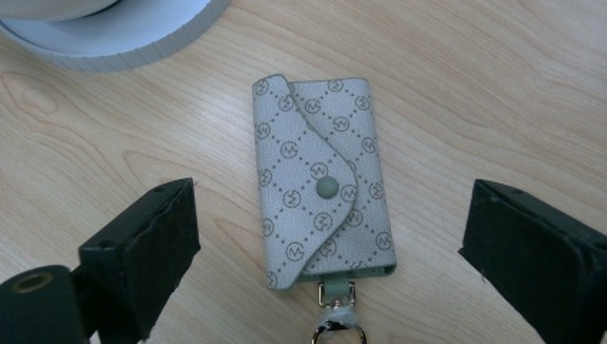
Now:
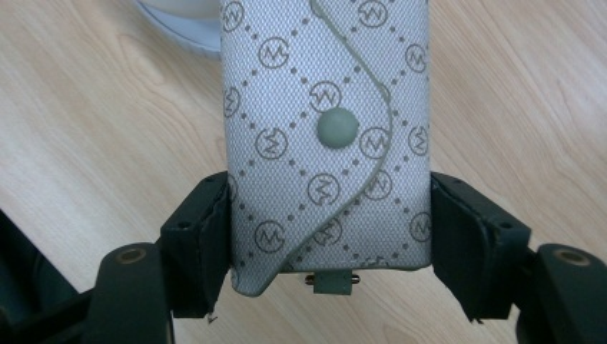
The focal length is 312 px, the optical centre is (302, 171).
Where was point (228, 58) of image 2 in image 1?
moved
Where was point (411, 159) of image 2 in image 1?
moved
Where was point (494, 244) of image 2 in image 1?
on the gripper
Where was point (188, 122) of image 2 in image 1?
[88, 144]
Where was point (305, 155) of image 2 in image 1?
moved
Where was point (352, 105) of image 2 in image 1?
moved
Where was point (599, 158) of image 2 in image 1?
[593, 51]
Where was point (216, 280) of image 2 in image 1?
on the gripper
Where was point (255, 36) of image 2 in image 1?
moved
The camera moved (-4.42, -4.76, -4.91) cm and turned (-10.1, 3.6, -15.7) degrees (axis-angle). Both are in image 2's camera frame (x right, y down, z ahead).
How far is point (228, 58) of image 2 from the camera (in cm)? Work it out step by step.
Same point in image 1: it moved, so can't triangulate
Estimated depth ≈ 8.0 cm
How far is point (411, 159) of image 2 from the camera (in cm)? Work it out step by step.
Same point in image 1: it moved, so can't triangulate
Estimated depth ≈ 8.1 cm
